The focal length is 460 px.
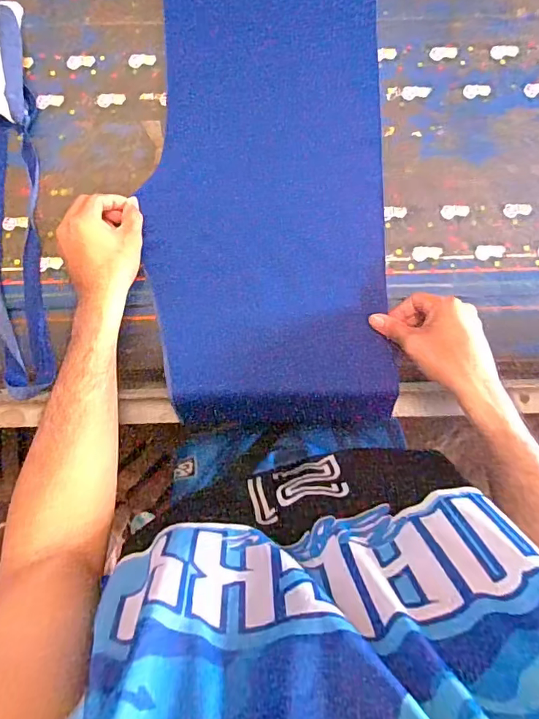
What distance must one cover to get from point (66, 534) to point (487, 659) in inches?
12.01

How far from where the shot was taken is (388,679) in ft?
0.841

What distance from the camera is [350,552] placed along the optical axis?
1.168 ft

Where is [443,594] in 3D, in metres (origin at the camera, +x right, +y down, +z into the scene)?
(0.099, 0.127, 0.312)

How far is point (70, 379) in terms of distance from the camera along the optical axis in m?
0.439

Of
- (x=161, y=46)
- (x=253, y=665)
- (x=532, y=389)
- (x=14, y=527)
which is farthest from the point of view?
(x=532, y=389)

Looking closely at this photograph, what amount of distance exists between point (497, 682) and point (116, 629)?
0.687 feet

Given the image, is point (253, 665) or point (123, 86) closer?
point (253, 665)

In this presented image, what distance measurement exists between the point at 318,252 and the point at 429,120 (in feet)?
0.709

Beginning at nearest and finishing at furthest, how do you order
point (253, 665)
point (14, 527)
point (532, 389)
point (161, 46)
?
point (253, 665)
point (14, 527)
point (161, 46)
point (532, 389)

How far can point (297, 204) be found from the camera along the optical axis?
55.5 centimetres

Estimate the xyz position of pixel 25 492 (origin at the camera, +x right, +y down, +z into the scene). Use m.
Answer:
(-0.213, 0.104, 0.410)

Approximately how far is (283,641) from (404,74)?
587mm

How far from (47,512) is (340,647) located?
25.5 centimetres

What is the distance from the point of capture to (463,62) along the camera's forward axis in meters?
0.527

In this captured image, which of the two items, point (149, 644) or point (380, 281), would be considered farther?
point (380, 281)

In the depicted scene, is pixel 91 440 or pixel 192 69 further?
pixel 192 69

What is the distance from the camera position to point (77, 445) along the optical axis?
428mm

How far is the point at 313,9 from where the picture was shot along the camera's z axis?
0.505 meters

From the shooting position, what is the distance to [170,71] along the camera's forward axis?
0.496 metres

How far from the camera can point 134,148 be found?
1.672 ft

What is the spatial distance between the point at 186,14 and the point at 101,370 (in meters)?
0.449

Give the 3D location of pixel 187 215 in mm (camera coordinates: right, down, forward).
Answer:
(-106, -191, 541)
